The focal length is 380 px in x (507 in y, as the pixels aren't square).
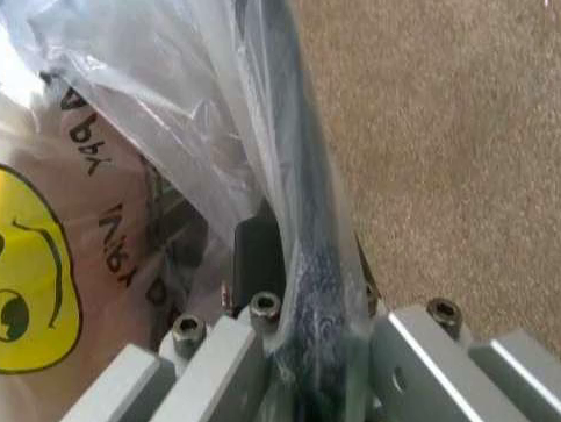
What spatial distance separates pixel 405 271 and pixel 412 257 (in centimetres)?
1.1

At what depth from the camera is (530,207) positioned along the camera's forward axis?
30.8 centimetres

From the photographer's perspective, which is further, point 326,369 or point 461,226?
point 461,226

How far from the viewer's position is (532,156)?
310 mm

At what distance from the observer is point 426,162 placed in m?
0.341

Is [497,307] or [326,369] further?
[497,307]

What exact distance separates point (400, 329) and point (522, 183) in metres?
0.281

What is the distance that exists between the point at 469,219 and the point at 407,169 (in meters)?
0.058

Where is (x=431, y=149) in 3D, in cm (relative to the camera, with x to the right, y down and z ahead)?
(13.0, -4.0, 34.0)

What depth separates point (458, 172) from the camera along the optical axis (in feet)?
1.084

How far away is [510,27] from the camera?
0.324m

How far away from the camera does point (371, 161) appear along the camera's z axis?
1.182 feet

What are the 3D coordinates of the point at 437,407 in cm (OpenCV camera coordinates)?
(2.9, 2.8, 7.4)

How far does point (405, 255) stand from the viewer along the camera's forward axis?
34.1 cm

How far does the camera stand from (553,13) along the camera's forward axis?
31.3 centimetres

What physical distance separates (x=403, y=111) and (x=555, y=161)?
11.5 cm

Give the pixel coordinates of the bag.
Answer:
(108,95)
